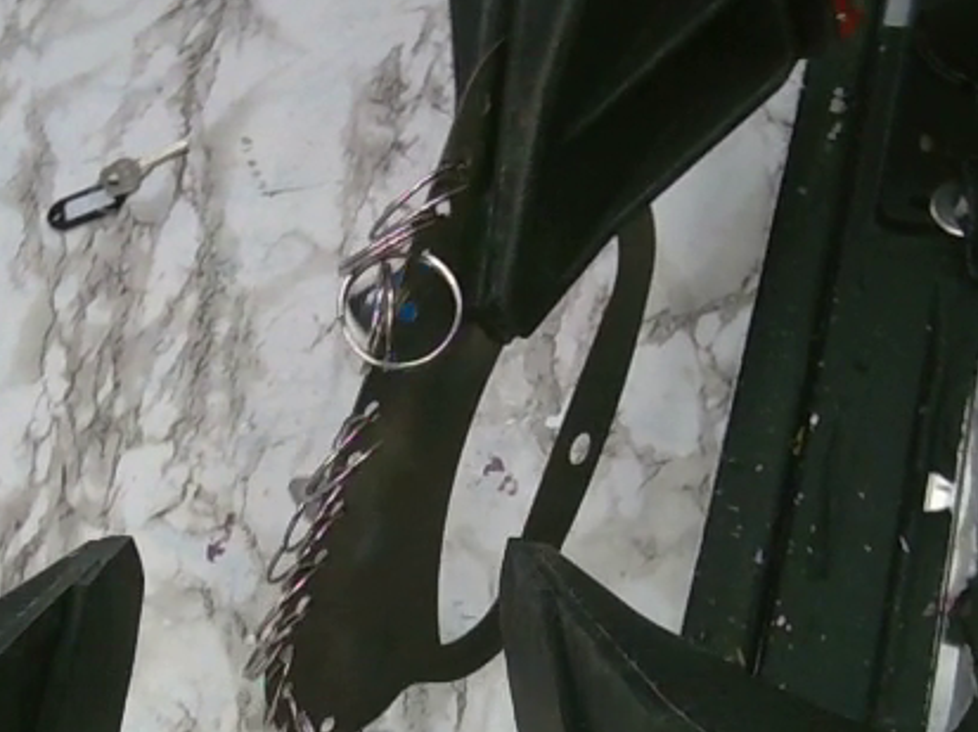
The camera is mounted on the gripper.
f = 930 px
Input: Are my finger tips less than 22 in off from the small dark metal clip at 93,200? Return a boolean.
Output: true
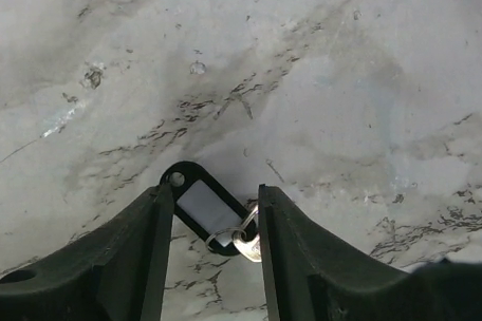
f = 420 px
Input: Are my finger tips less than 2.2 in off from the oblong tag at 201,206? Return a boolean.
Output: true
